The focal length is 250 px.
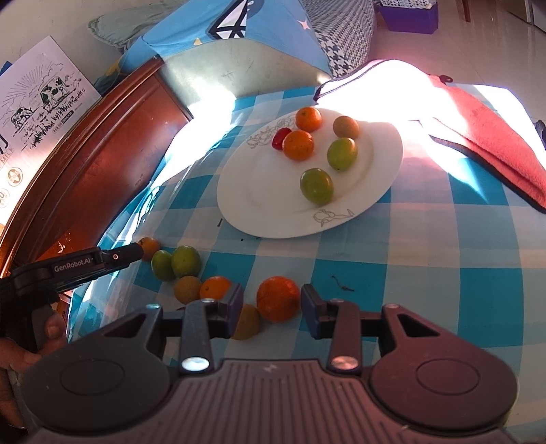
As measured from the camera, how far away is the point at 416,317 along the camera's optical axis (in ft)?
0.243

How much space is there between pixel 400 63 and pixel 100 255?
40.2 cm

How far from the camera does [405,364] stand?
51 millimetres

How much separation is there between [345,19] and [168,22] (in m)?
0.548

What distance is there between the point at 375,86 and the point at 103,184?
440mm

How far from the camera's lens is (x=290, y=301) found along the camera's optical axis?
0.547ft

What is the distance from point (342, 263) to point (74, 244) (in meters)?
0.389

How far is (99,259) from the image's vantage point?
175 millimetres

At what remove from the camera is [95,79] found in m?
0.553

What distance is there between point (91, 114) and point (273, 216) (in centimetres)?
34.6

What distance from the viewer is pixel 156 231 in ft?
1.056

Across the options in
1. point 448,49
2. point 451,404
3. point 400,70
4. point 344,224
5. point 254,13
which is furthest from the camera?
point 448,49

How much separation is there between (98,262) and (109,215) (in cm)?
24.7

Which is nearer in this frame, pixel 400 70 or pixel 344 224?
pixel 344 224

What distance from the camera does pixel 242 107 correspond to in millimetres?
426

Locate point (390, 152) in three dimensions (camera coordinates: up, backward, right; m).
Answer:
(0.071, -0.207, 0.111)

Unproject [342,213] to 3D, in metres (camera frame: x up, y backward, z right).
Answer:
(0.012, -0.191, 0.057)

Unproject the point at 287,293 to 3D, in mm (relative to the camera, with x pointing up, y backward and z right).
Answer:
(-43, -168, 13)

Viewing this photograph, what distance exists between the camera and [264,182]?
271mm

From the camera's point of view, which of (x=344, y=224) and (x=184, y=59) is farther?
(x=184, y=59)

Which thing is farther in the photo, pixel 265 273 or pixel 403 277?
pixel 265 273

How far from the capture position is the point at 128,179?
1.318 feet

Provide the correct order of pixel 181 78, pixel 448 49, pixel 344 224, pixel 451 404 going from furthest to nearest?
pixel 448 49
pixel 181 78
pixel 344 224
pixel 451 404
